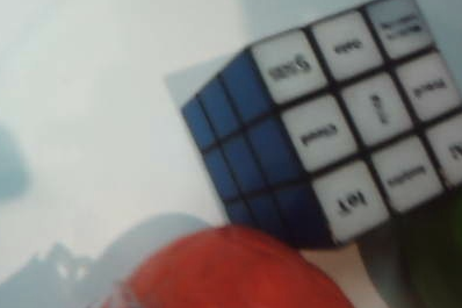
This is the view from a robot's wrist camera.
[request] The cube less wide than 7 centimetres? Yes or no?
[reply] Yes.
[request] Whats the length of the cube
Round it.
[reply] 8 centimetres.
[request] What depth would a depth sensor at the camera report for the cube? Round it.
[reply] 13 centimetres.
